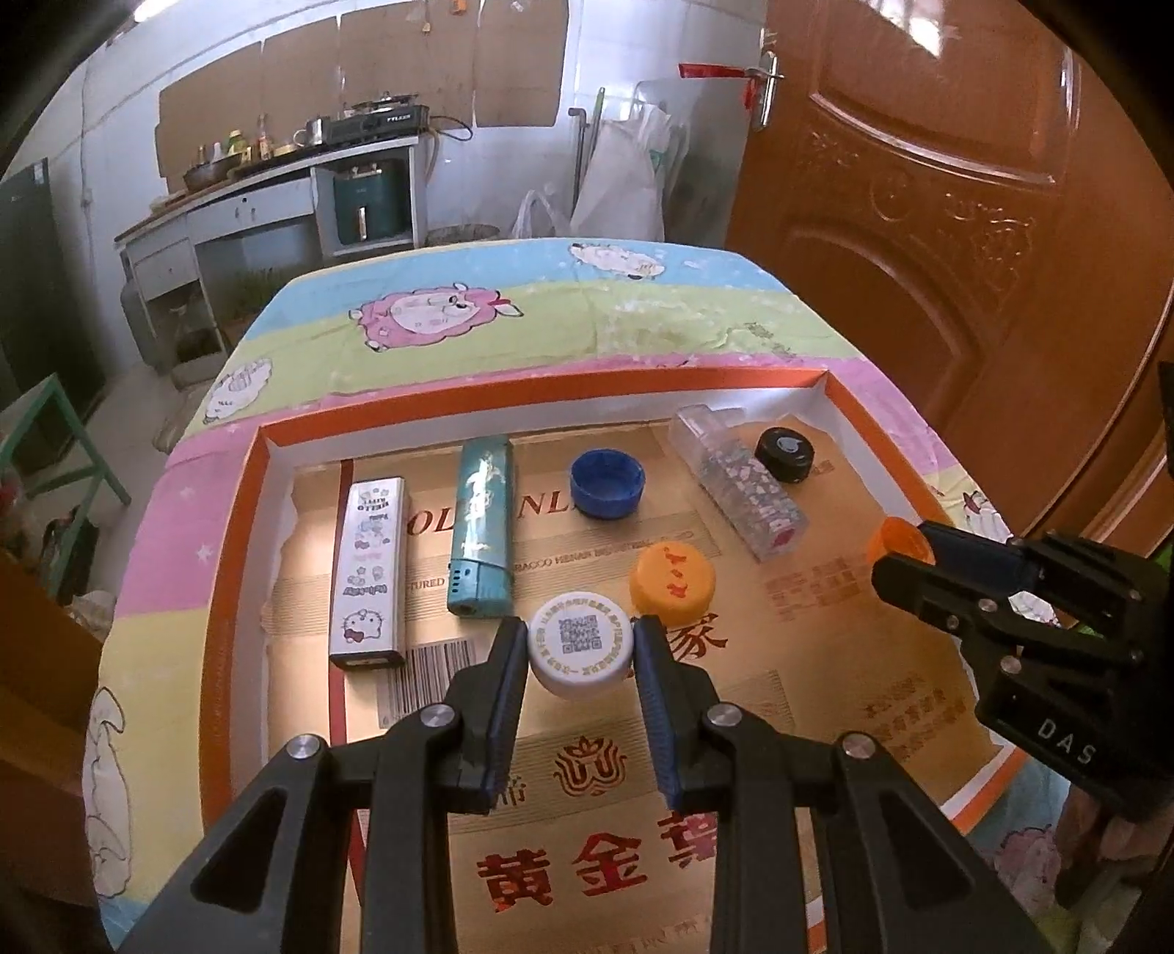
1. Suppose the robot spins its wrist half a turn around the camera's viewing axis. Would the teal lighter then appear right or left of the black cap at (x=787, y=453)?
Right.
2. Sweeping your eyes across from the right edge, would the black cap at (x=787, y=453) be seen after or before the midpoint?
Before.
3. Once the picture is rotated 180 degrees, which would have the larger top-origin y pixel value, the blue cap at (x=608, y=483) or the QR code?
The blue cap.
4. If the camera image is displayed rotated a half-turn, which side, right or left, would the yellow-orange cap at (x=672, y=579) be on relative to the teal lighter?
Left.
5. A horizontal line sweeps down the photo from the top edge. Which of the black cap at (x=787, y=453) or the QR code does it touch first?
The black cap.
